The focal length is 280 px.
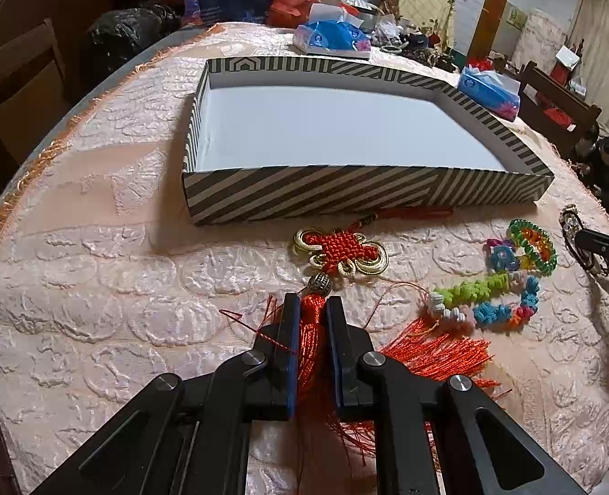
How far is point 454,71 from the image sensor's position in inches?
24.40

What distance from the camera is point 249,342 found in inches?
4.56

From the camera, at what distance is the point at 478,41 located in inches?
87.06

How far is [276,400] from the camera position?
0.065 m

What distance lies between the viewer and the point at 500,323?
0.443 ft

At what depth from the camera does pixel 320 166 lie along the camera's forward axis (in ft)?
0.442

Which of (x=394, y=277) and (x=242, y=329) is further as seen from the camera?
(x=394, y=277)

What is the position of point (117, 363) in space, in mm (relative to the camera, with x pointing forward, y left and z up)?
(97, 83, -51)

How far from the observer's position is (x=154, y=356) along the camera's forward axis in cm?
10.3

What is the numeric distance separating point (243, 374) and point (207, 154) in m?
0.169

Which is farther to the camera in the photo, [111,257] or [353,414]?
[111,257]

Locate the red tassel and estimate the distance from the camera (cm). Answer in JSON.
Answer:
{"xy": [312, 342], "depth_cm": 10.4}

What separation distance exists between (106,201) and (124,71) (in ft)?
1.189

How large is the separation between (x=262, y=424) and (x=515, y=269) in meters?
0.179

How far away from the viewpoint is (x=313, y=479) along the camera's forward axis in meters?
0.081

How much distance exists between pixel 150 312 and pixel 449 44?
11.328 ft

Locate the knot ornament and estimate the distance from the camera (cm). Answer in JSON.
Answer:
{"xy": [344, 253], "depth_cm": 14.7}

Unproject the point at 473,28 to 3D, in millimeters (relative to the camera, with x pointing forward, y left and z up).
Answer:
(2095, -1959, 2543)

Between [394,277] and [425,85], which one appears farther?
[425,85]

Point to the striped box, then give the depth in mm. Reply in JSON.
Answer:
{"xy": [360, 193], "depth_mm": 157}
